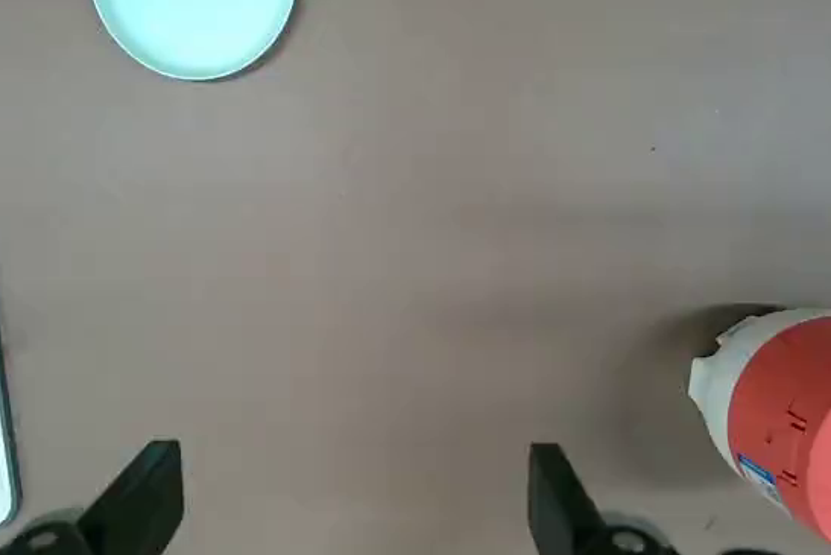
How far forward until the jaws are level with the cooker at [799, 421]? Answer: 26.9 centimeters
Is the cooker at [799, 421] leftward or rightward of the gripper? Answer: Right
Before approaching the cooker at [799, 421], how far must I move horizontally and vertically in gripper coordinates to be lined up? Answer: Right by 30.6 centimeters, then down by 10.2 centimeters
